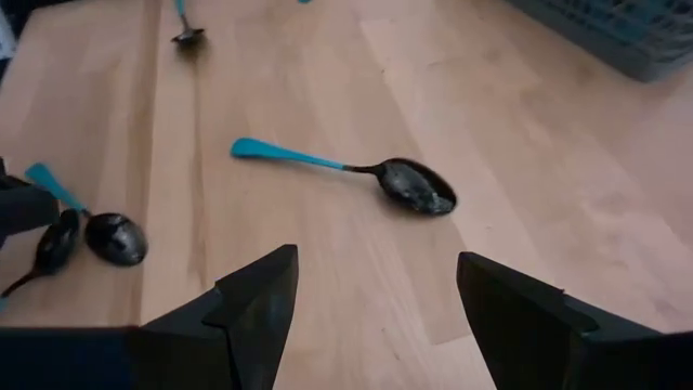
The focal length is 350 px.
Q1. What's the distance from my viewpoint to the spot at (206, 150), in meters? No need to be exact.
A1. 0.32 meters

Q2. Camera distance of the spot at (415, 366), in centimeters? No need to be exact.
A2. 21 centimeters

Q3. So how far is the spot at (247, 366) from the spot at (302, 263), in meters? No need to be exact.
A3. 0.19 meters

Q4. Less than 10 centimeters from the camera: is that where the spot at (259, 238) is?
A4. no

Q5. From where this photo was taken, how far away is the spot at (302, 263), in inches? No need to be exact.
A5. 10 inches

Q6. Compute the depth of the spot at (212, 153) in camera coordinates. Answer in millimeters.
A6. 318 millimeters

